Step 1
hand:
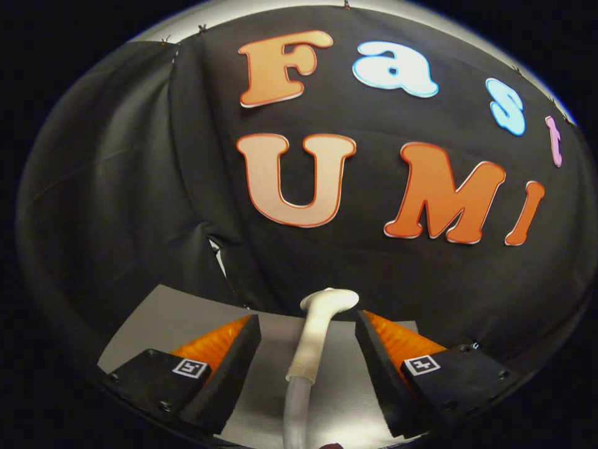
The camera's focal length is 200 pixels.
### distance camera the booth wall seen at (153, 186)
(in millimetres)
475 mm

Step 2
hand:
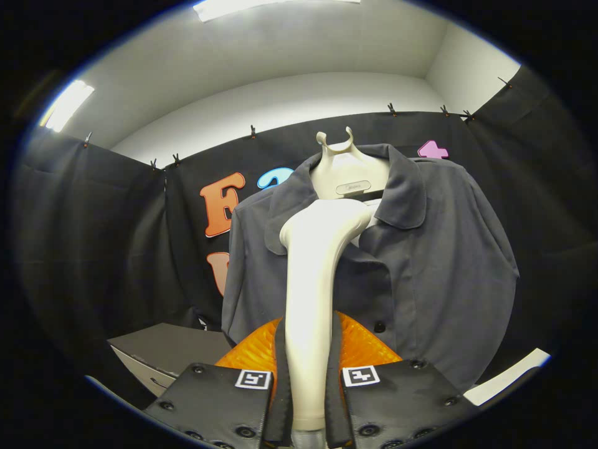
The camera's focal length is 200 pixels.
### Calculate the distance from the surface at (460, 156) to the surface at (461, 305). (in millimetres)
1011 mm

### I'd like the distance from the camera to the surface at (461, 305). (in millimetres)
181 mm

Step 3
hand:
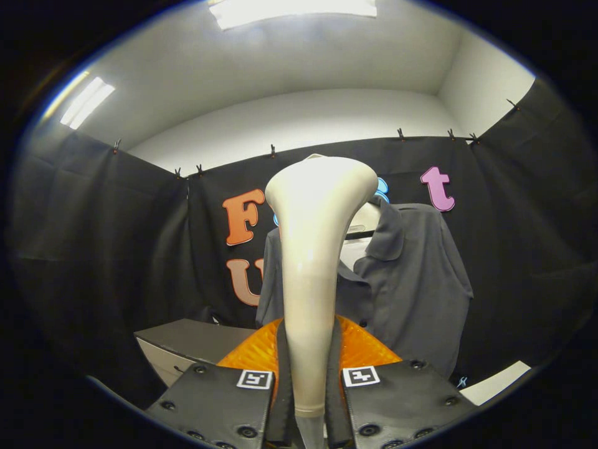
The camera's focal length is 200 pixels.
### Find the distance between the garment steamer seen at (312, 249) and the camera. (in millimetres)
115 mm

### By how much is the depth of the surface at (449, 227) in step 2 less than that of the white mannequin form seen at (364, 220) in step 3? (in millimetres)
183 mm

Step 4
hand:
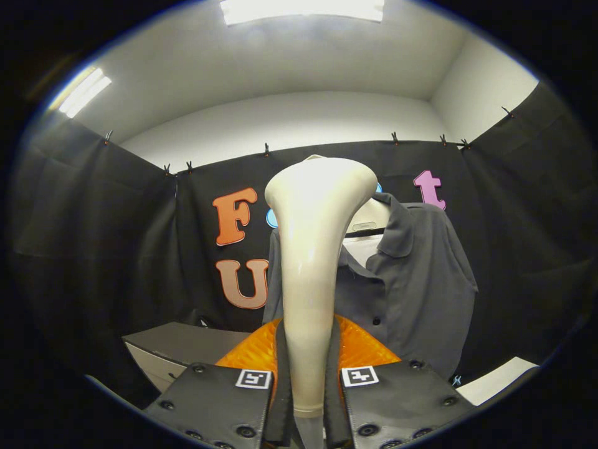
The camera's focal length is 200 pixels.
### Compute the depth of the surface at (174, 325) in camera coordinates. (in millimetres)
597 mm

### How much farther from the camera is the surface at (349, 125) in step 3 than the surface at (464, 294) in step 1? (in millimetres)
1110 mm

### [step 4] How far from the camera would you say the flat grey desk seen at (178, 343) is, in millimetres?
449 mm

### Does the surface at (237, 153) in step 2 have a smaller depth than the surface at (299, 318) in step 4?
no

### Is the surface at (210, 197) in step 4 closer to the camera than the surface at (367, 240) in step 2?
no

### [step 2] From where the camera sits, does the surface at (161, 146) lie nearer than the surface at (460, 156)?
no

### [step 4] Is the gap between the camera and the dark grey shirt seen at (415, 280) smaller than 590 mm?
yes

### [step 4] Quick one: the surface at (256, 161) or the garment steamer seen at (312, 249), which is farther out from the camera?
the surface at (256, 161)

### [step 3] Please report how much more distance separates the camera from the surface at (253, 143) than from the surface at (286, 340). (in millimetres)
1607 mm

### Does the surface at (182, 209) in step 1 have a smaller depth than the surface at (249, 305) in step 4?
yes

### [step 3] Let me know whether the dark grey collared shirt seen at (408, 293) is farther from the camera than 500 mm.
no

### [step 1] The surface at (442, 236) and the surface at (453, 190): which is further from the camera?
the surface at (442, 236)

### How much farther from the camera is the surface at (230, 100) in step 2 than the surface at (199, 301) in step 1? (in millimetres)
1300 mm

